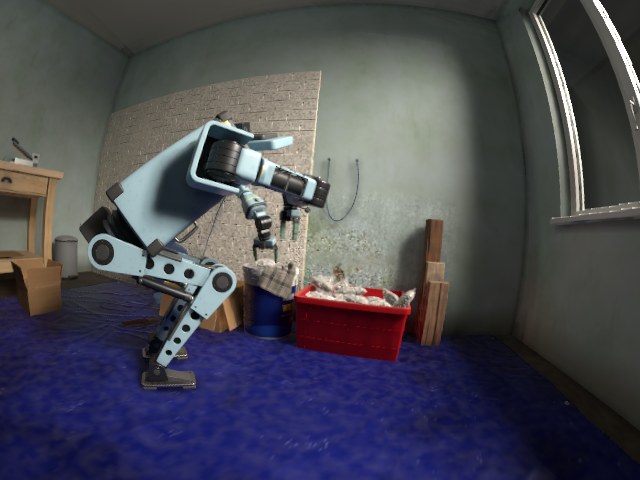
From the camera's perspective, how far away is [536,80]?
106.5 centimetres

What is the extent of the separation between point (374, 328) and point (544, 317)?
100.4cm

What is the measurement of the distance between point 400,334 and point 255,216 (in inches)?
35.82

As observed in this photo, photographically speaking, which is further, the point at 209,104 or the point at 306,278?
the point at 209,104

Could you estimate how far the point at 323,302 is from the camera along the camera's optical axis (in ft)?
3.838

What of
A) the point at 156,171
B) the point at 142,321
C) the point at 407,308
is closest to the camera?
the point at 156,171

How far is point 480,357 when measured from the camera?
3.606ft

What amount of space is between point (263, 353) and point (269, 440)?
1.877 feet

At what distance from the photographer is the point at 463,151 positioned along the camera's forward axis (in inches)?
57.33

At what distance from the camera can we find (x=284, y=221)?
1.249 metres

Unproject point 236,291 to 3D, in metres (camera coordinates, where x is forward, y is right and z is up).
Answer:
(1.450, -0.476, -0.294)

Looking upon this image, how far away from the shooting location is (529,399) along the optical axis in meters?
0.660

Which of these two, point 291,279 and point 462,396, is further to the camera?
point 291,279

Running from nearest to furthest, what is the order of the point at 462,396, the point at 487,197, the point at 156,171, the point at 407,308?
1. the point at 156,171
2. the point at 462,396
3. the point at 407,308
4. the point at 487,197

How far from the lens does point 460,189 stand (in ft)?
4.806

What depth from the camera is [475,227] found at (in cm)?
144.8

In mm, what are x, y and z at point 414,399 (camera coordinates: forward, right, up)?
(792, 337, -569)

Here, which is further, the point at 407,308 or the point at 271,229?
the point at 271,229

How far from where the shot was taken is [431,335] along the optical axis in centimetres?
129.9

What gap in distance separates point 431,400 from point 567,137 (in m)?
1.534

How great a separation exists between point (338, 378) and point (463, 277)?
1007 mm

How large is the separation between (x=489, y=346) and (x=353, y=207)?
1.173 metres

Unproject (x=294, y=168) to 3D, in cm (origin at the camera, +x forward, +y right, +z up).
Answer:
(165.2, -16.3, 45.6)
